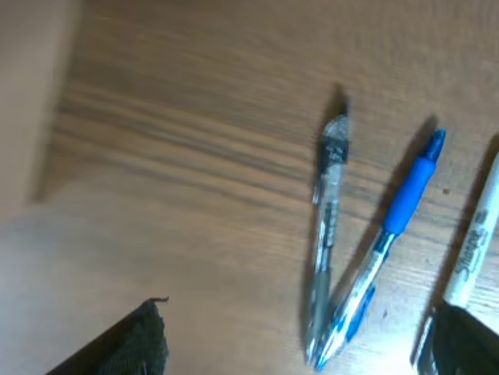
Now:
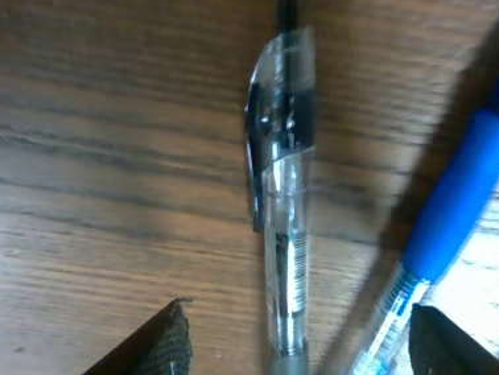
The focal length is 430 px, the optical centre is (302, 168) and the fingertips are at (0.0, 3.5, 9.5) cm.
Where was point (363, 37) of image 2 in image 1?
[371, 123]
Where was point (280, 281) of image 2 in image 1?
[324, 227]
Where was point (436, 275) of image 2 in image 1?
[396, 230]
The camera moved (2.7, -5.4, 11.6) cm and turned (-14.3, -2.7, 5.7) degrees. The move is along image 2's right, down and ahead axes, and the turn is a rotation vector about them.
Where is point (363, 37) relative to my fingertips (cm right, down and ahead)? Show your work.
Match in image 1: (371, 123)
Lens distortion: small
Without the rotation = (371, 123) rotated by (14.3, 2.7, -5.7) degrees = (386, 0)
Shift in y = 0 - 37 = -37 px
Pixels from centre = 0 - 168 = -168 px
Depth = (focal length · move down - pixels from centre · move ahead) / shift = (430 · (-5.4) - (-168) · 11.6) / (-37) = (-2322 - (-1948.8)) / (-37) = -373.2 / (-37) = 10.1 cm
Right of the camera = (x - centre x) · depth / focal length = (363 - 302) · 10.1 / 430 = 1.4 cm
Down from the camera = (y - centre y) · depth / focal length = (37 - 168) · 10.1 / 430 = -3.1 cm
From the fingertips = (right, down, depth) - fingertips = (1.4, -3.1, 10.1) - (0.0, 3.5, 9.5) = (1.4, -6.6, 0.6) cm
Between the fingers? no
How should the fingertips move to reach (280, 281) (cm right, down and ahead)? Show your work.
Match in image 1: (324, 227)
Lens distortion: small
Without the rotation = (324, 227) rotated by (14.3, 2.7, -5.7) degrees = (345, 116)
Shift in y = 116 - 281 = -165 px
Pixels from centre = 116 - 168 = -52 px
Depth = (focal length · move down - pixels from centre · move ahead) / shift = (430 · (-5.4) - (-52) · 11.6) / (-165) = (-2322 - (-603.2)) / (-165) = -1718.8 / (-165) = 10.4 cm
Right of the camera = (x - centre x) · depth / focal length = (280 - 302) · 10.4 / 430 = -0.5 cm
Down from the camera = (y - centre y) · depth / focal length = (281 - 168) · 10.4 / 430 = 2.7 cm
From the fingertips = (right, down, depth) - fingertips = (-0.5, 2.7, 10.4) - (0.0, 3.5, 9.5) = (-0.5, -0.8, 0.9) cm
Between the fingers? maybe
